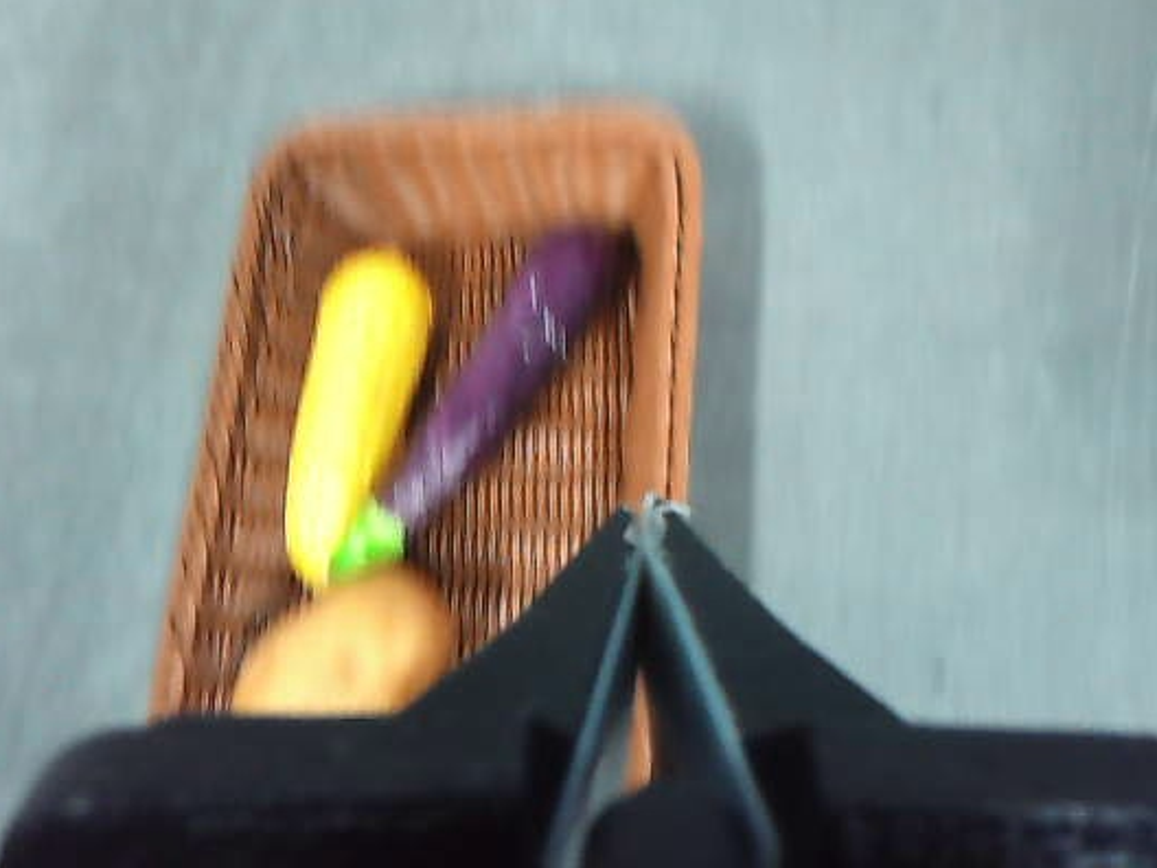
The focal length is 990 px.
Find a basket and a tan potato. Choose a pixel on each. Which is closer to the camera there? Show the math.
Basket: at (465, 187), depth ≈ 43.4 cm
Tan potato: at (371, 643), depth ≈ 34.8 cm
Comparison: 34.8 < 43.4
Answer: tan potato
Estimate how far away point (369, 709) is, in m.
0.345
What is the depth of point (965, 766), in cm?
5.5
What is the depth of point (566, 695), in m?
0.082
